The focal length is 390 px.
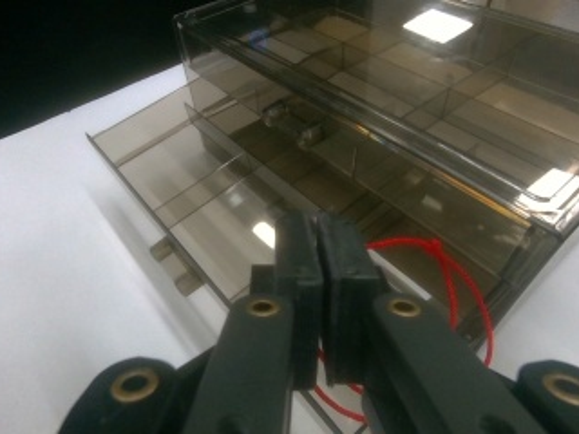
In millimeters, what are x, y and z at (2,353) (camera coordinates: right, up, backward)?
(-158, -75, -209)

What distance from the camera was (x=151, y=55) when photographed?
1.551ft

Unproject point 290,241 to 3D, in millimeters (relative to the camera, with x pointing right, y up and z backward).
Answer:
(0, -6, -91)

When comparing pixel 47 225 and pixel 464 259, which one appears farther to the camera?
pixel 47 225

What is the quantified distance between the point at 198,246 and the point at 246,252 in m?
0.03

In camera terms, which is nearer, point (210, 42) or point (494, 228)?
point (494, 228)

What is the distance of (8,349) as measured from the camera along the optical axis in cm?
21.1

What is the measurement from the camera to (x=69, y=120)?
35.6 cm

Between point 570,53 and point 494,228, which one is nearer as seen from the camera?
point 494,228

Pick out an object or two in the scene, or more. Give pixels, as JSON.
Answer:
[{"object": "red cord", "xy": [451, 292]}]

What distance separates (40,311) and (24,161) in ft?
0.52

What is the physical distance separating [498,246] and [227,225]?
17.0 centimetres

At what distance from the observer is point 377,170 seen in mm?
167

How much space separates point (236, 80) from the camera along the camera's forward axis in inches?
8.68

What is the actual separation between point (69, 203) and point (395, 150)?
24.4 cm

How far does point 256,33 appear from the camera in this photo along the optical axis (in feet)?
0.89

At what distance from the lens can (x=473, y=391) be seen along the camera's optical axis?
0.05 metres

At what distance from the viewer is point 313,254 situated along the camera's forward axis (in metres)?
0.09
